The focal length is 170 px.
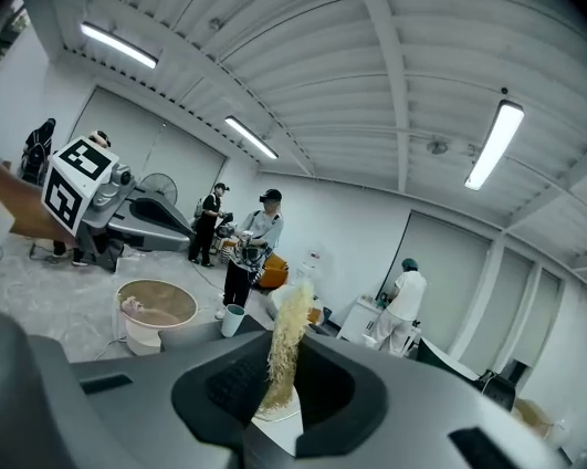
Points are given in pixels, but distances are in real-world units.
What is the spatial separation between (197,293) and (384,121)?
3415mm

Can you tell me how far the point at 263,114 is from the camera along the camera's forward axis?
2.326 meters

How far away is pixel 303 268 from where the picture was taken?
316.9cm

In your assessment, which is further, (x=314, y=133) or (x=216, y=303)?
(x=314, y=133)

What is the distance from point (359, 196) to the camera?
3295 mm

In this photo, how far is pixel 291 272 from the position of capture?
3690 millimetres

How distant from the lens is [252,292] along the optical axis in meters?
3.043

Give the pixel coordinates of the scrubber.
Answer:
(285, 342)

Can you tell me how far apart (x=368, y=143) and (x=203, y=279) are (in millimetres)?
3509

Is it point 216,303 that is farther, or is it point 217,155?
point 217,155

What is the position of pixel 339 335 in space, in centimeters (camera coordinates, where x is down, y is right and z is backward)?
(161.1, 76.2, -235.2)

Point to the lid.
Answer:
(279, 409)

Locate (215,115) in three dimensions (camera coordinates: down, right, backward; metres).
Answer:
(-2.504, -1.589, -2.905)

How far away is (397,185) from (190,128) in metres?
4.583

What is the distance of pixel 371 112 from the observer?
1.643 m

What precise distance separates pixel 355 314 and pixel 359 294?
58.9 centimetres

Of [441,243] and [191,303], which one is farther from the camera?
[441,243]

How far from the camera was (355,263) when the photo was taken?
302.4cm

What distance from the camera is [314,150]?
121.83 inches
